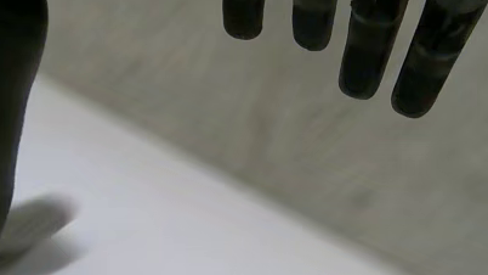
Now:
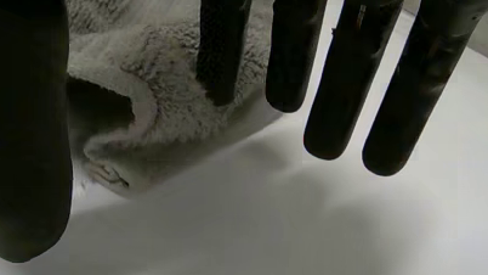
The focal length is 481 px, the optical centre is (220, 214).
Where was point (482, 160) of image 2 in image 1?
out of view
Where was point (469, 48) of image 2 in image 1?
[296, 225]
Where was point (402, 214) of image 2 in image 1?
out of view
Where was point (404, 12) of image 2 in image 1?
[245, 196]
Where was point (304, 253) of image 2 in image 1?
out of view
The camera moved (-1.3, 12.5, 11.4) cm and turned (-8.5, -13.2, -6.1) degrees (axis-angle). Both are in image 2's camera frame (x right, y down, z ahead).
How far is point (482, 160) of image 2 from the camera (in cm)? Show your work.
Same point in image 1: out of view, so can't triangulate
Estimated depth ≈ 39.7 cm
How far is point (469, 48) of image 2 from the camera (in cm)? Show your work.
Same point in image 1: (296, 225)
Lens distortion: small
Corrected for the turn = (296, 225) rotated by (8.5, 13.2, 6.1) degrees = (419, 166)
Disparity in y = 166 − 48 = 118 px
Pixels from centre = 166 − 214 = -48 px
Depth = (focal length × move down − pixels from centre × move ahead) ÷ disparity = (481 × 12.5 − (-48) × 11.4) ÷ 118 = (6012.5 − (-547.2)) ÷ 118 = 6559.7 ÷ 118 = 55.6 cm
